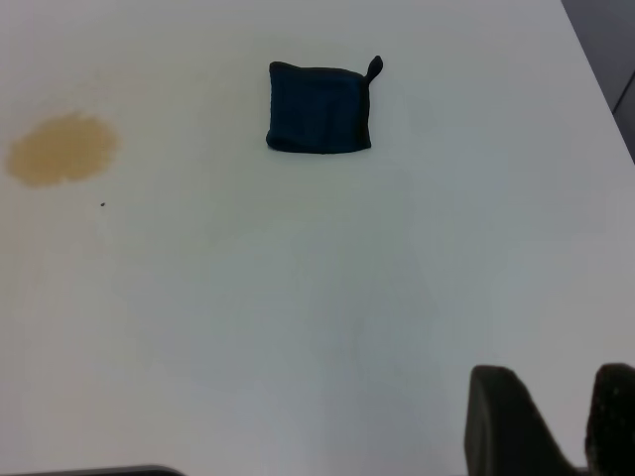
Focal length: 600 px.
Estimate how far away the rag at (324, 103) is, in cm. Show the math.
Physical span ~ 10.6 cm
Edge pixels: (269, 101), (369, 105)
Span in pixels = sqrt((369 - 269)**2 + (105 - 101)**2) = 100 px
Depth = focal length * physical span / span in pixels = 600 * 10.6 / 100 = 63.6 cm
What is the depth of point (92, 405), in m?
0.473
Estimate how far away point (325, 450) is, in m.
0.453
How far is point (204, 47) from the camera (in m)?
0.695
